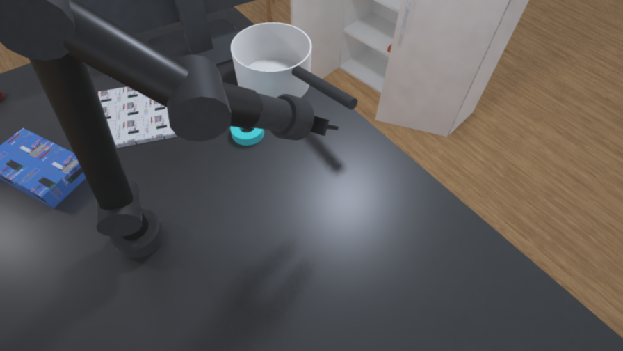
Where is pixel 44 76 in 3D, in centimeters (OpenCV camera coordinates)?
(-24.8, -9.2, 35.4)

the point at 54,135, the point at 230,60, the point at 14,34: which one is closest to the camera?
the point at 14,34

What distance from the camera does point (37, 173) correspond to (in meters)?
0.666

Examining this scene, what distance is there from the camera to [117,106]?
0.808 metres

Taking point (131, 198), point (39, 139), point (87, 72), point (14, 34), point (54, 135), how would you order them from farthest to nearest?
1. point (54, 135)
2. point (39, 139)
3. point (131, 198)
4. point (87, 72)
5. point (14, 34)

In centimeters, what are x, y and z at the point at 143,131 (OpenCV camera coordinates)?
(-33.8, -8.9, 76.8)

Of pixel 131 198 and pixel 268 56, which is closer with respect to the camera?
pixel 131 198

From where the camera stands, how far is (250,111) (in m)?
0.415

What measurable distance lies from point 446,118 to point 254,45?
1253 millimetres

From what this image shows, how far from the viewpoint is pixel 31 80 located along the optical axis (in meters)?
0.864

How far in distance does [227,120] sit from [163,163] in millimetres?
409

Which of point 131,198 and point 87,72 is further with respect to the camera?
point 131,198

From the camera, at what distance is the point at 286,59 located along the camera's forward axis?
921 mm

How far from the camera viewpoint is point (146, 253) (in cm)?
61.3

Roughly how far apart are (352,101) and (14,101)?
0.729 meters

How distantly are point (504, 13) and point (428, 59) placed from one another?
0.325m

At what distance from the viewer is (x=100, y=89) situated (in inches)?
33.52

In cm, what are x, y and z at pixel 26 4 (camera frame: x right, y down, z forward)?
(-21.9, -13.1, 29.3)

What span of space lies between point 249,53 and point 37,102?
1.533ft

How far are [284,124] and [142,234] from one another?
311mm

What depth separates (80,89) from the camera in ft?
1.235

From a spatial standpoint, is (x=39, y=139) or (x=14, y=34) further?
(x=39, y=139)

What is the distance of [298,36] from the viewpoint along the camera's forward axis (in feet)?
2.797
